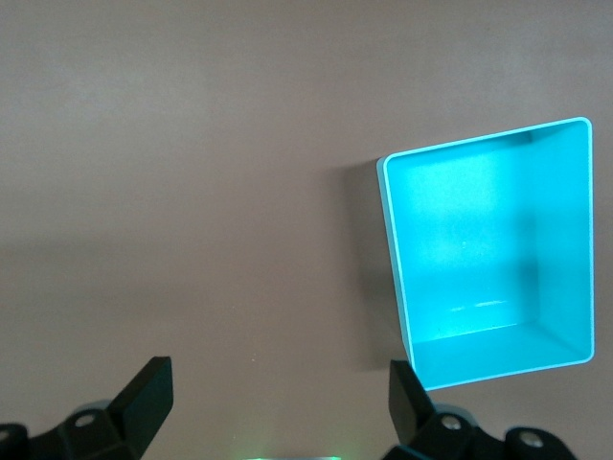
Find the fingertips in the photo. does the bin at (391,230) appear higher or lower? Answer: higher
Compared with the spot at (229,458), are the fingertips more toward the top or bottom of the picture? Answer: top
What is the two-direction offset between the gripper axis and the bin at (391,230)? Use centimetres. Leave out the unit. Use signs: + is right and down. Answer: (12.4, -2.3)
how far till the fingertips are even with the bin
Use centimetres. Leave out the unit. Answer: 33.3
